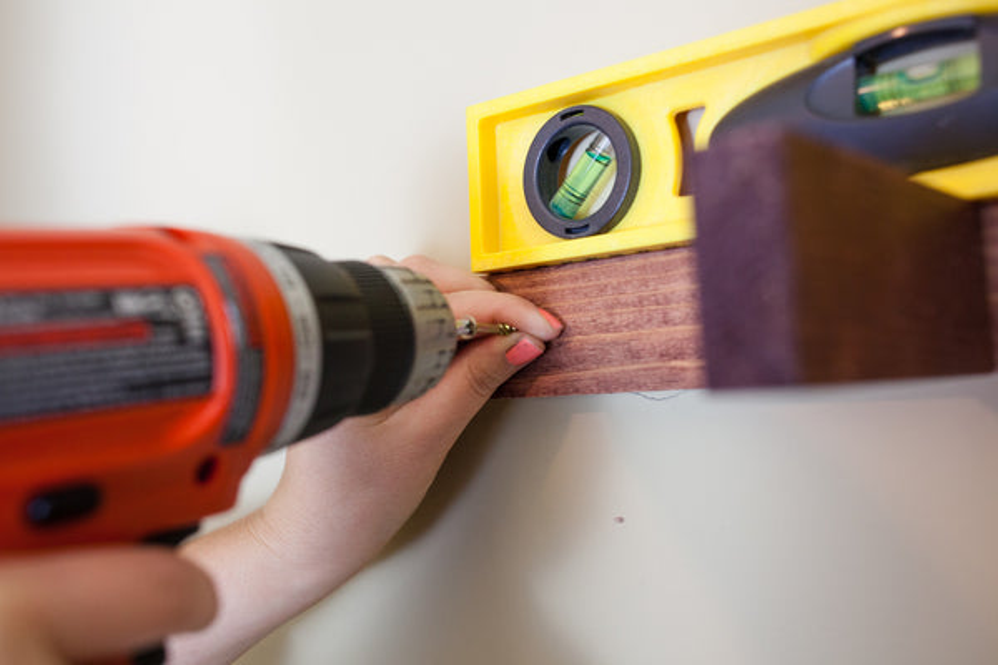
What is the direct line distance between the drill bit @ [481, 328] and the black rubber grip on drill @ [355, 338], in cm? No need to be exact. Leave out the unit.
7
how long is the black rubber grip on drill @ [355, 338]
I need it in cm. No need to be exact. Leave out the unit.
4
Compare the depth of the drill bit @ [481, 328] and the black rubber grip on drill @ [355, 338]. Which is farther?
drill bit
